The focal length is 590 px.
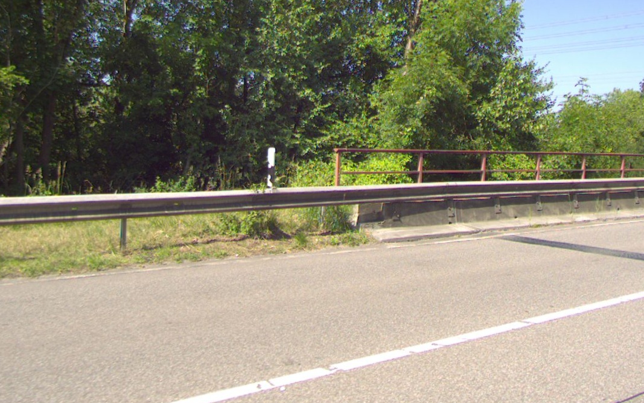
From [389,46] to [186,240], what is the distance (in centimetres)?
1446

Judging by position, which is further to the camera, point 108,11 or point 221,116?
point 108,11

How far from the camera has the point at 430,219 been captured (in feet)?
35.6

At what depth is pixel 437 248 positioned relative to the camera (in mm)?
8741

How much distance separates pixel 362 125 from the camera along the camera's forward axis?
18.1 m

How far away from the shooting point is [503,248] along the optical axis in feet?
29.3

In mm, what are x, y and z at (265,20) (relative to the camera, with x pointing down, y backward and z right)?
(-4989, -16618, -1629)

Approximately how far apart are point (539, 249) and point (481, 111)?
776 cm

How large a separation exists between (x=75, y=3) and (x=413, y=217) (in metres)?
11.5

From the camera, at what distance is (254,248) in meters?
8.24

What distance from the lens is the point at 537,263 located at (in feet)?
26.1

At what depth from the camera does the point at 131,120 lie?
1758 cm

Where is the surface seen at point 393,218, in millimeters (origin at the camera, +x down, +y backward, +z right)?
(271, -10452, 1223)

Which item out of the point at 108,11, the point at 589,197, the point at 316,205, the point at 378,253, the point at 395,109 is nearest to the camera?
the point at 378,253

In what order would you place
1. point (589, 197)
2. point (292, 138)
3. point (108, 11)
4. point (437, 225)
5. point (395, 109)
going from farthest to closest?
point (108, 11), point (292, 138), point (395, 109), point (589, 197), point (437, 225)

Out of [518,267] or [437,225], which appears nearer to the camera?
[518,267]

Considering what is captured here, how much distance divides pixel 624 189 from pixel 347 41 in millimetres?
9286

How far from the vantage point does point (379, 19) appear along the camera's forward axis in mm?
20770

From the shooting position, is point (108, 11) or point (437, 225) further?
point (108, 11)

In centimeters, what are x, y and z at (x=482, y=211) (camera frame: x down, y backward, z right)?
(16, -1177, 309)

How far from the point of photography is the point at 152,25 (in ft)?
52.8

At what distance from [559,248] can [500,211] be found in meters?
2.92

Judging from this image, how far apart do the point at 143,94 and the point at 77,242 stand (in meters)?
9.58
